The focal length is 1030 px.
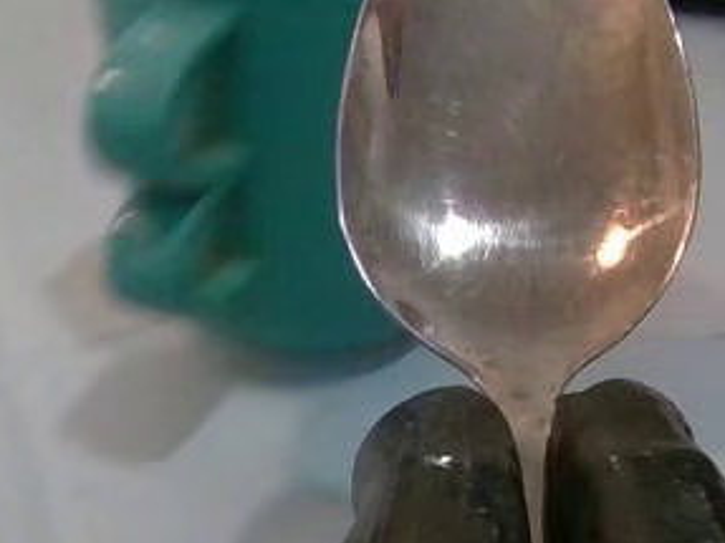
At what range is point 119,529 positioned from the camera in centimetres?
17.2

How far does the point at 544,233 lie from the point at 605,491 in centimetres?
4.7

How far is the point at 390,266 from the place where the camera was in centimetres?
12.0

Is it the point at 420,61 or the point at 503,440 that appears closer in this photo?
the point at 503,440

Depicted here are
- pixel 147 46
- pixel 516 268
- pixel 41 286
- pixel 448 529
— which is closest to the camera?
pixel 448 529

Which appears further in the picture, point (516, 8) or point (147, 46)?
point (147, 46)

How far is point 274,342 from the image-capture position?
20.5cm

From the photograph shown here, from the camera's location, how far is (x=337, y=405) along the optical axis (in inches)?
7.92

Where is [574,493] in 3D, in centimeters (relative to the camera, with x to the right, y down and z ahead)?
(1.6, 1.7, 7.4)

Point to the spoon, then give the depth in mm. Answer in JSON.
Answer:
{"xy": [521, 127], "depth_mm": 117}

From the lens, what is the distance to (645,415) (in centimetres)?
8.2

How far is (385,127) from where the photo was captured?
0.402 ft

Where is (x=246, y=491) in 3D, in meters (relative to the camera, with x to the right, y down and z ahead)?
(-0.020, 0.039, 0.180)

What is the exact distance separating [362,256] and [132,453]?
0.09 meters

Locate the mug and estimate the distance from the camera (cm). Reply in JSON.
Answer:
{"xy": [243, 107], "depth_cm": 17.3}

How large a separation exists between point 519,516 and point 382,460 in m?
0.01

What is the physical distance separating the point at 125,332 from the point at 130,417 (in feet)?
0.10

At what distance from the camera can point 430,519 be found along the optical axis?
0.228 feet

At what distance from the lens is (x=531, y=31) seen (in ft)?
0.39
